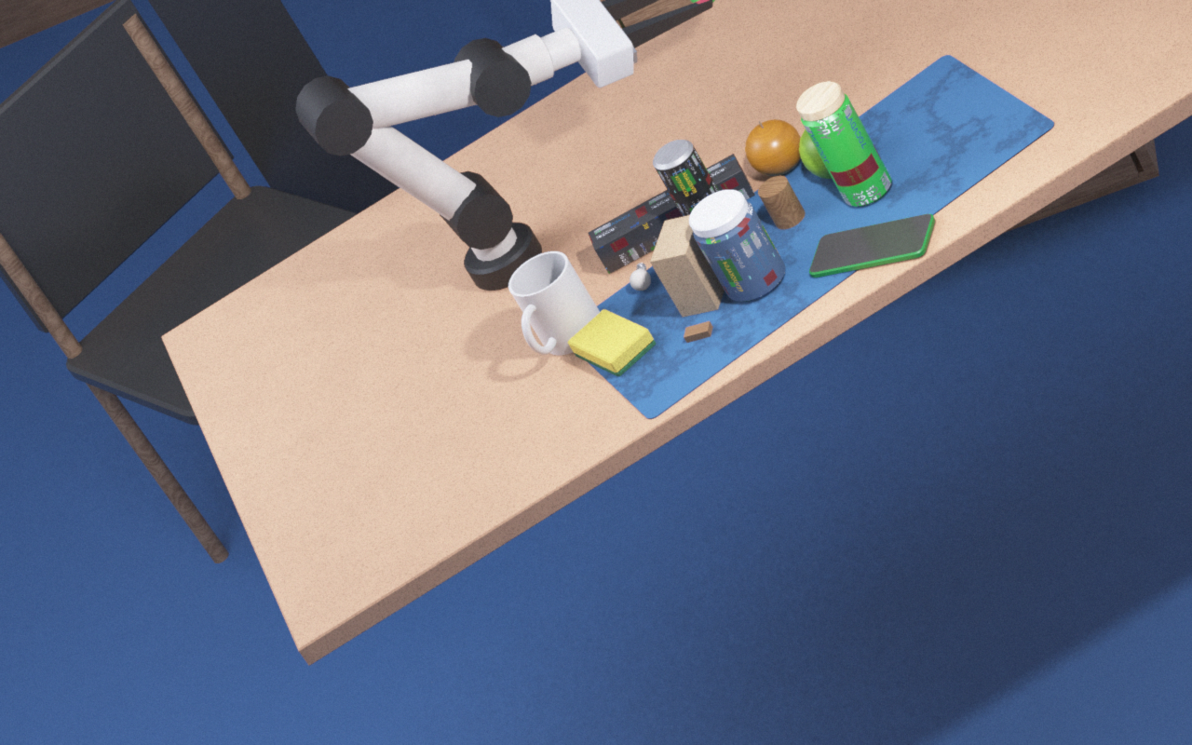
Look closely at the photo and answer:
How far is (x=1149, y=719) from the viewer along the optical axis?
15.651 feet

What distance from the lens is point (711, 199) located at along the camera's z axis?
4336 mm

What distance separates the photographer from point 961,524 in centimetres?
523.8

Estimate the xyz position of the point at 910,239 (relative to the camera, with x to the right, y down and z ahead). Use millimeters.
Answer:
(361, -152, 4286)

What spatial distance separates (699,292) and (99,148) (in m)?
1.666

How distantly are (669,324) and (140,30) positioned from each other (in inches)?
63.88

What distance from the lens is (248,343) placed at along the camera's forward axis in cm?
481.9

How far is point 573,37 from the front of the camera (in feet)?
14.875

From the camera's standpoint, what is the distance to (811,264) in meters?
4.342

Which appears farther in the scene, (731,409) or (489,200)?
(731,409)

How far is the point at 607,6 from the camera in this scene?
457.2 centimetres

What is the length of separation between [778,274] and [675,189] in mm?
175

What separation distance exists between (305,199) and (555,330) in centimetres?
146.7

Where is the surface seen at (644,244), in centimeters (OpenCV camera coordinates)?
(5.9, -15.5, 452.8)

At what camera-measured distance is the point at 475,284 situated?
4.657 meters

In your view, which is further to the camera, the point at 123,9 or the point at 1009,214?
the point at 123,9

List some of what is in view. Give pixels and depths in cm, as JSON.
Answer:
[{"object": "jar", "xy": [737, 246], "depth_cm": 430.3}]
